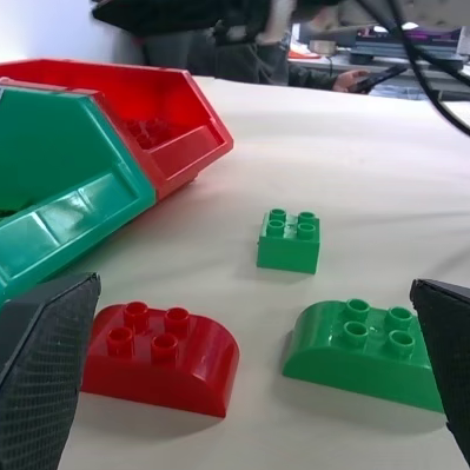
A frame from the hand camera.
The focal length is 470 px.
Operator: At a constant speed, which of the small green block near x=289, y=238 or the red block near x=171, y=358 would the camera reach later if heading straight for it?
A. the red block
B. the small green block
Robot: B
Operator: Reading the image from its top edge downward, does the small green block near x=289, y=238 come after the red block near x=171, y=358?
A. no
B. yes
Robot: A
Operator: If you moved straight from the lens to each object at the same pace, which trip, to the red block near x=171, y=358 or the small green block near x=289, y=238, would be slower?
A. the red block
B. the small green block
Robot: B
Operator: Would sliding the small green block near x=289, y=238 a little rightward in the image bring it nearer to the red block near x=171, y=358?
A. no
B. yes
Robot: A
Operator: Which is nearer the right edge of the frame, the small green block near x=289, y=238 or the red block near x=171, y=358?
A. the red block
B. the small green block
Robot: B
